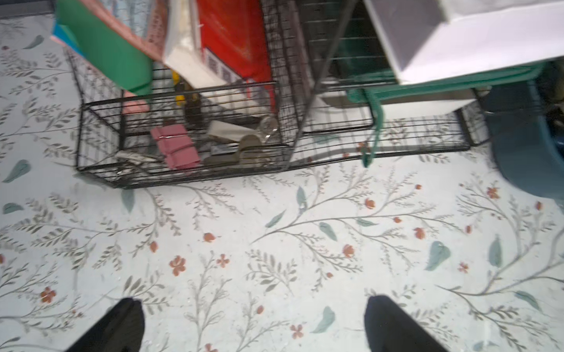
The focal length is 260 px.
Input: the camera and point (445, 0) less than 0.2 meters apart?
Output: Yes
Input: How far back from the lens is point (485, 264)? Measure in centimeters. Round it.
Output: 30 centimeters
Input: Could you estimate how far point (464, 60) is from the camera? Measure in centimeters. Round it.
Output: 16 centimeters
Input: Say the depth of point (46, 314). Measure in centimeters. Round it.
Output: 23 centimeters
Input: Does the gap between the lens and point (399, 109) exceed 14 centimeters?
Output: Yes
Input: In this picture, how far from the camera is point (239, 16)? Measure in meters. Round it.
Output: 0.28 meters
